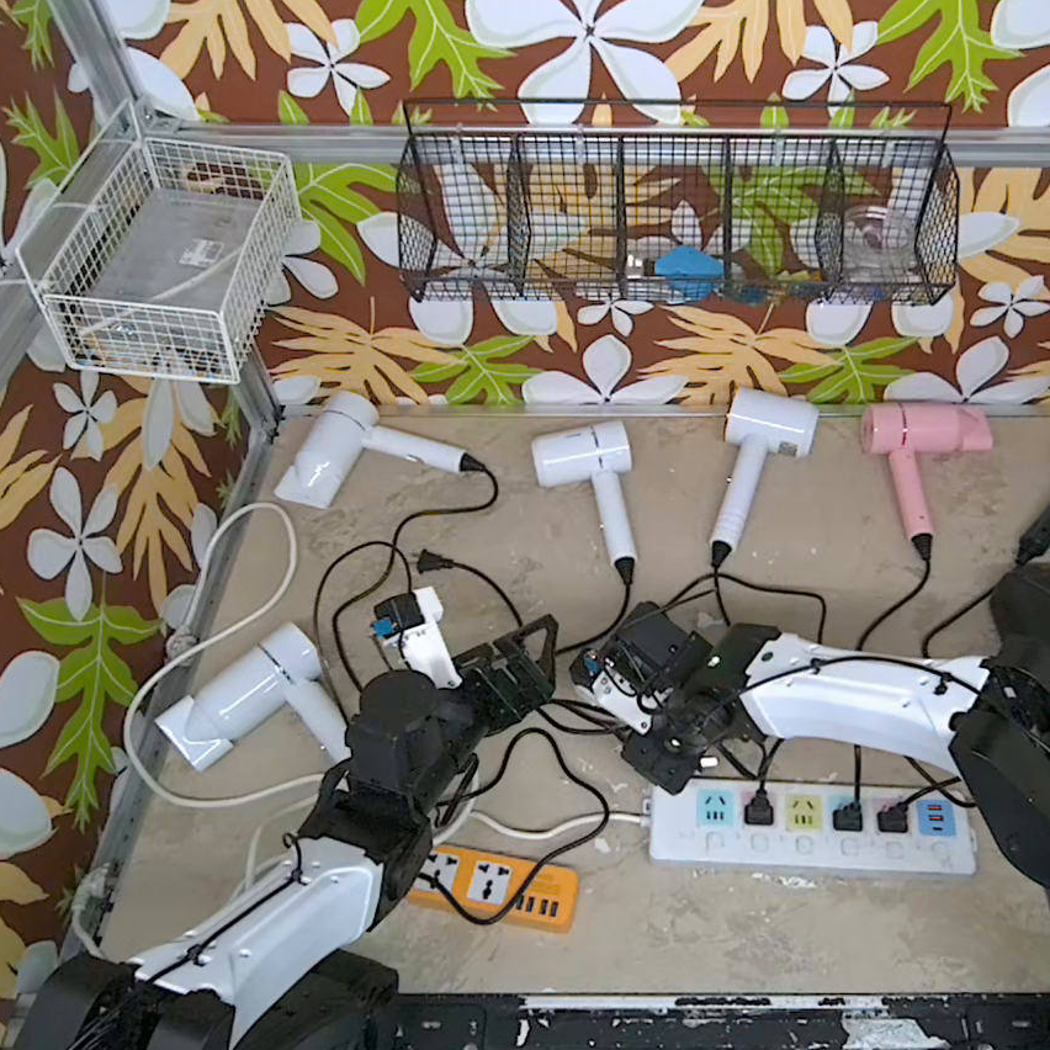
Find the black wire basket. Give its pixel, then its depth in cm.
(519, 202), 98.3 cm
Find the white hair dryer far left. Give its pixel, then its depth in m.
(344, 427), 1.142 m
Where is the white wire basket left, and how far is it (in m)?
(166, 263), 0.865 m
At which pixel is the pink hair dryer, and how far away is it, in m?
(900, 431), 1.136 m
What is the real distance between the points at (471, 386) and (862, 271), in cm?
55.1
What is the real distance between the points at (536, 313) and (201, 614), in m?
0.550
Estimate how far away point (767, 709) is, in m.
0.635
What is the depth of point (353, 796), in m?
0.677
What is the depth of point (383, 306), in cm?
114.0
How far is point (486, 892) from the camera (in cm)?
81.3
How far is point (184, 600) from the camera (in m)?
1.084
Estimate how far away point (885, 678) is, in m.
0.582
